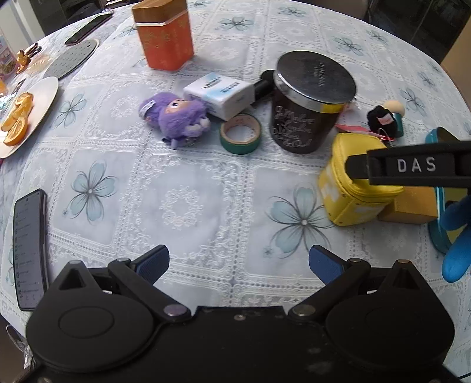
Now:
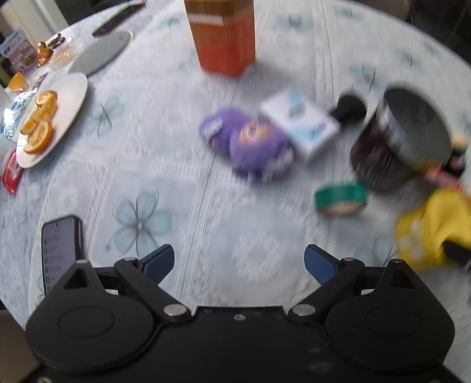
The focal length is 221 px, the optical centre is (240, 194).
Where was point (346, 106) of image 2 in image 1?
[264, 80]
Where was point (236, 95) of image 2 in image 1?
[173, 83]
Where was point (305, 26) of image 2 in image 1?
[245, 25]
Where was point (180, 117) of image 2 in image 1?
[128, 105]
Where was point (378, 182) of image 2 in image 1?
[292, 139]
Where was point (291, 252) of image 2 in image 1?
[210, 204]
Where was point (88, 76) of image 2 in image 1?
[59, 79]
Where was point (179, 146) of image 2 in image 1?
[124, 127]
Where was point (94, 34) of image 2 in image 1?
[67, 43]
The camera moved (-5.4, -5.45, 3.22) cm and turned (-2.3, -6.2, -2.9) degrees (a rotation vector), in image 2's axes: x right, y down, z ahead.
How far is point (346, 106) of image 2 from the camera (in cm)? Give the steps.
Match in image 1: (264, 80)
Lens distortion: too large to triangulate
Depth ≈ 21.7 cm
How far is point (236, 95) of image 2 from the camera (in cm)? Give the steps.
Match in image 1: (173, 83)
Lens distortion: too large to triangulate
Depth ≈ 25.7 cm
